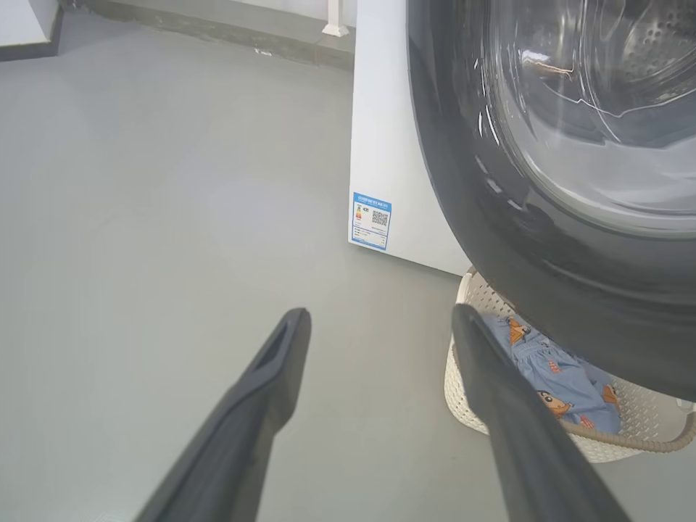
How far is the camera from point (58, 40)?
114.3 cm

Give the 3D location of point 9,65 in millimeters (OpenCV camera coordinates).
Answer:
(-973, -562, 1067)

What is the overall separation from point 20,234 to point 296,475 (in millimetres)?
621

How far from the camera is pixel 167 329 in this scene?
1.800 feet

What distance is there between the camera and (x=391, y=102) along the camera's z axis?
42.7cm

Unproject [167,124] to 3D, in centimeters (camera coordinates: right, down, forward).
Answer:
(-42.9, -32.7, 89.4)

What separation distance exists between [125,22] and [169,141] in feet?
2.59

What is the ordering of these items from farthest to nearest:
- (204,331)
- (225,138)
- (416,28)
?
(225,138) → (204,331) → (416,28)

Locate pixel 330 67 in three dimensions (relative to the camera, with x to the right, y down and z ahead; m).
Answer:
(-0.057, -0.616, 1.138)

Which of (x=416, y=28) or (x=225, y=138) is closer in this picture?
(x=416, y=28)

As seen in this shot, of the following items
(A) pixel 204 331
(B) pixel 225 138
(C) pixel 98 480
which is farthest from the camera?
(B) pixel 225 138

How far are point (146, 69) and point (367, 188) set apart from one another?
930mm

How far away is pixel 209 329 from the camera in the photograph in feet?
1.80

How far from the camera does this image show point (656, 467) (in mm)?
421

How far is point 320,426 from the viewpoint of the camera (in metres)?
0.46

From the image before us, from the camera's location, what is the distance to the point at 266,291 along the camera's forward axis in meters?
0.59

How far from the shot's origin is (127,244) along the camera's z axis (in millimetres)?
648

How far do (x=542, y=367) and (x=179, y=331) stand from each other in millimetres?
495

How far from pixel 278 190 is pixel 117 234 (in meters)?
0.29

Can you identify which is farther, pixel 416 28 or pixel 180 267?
pixel 180 267

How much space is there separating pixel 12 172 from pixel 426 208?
2.711 feet

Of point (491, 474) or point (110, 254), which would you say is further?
point (110, 254)

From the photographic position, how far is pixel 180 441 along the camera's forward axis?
452 millimetres
